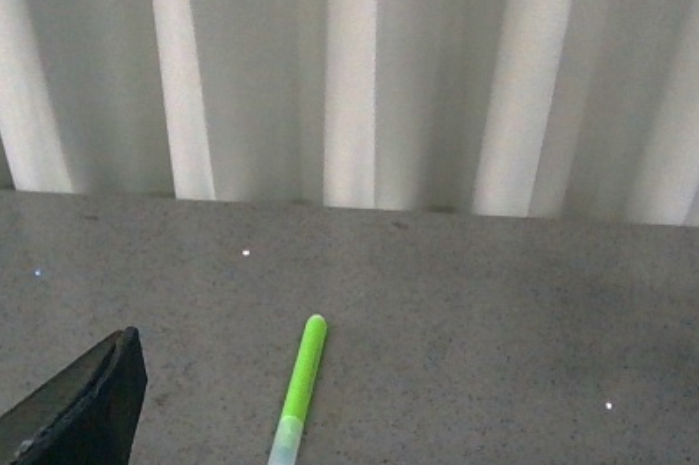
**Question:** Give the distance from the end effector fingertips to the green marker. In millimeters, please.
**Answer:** 352 mm

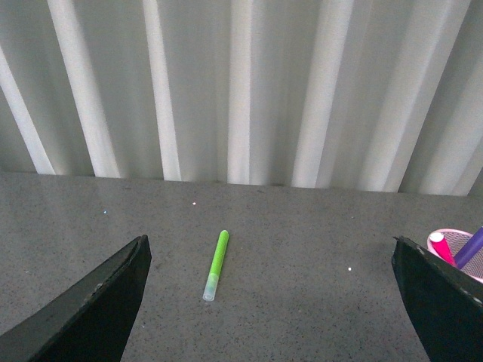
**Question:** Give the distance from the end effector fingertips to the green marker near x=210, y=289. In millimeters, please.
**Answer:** 349 mm

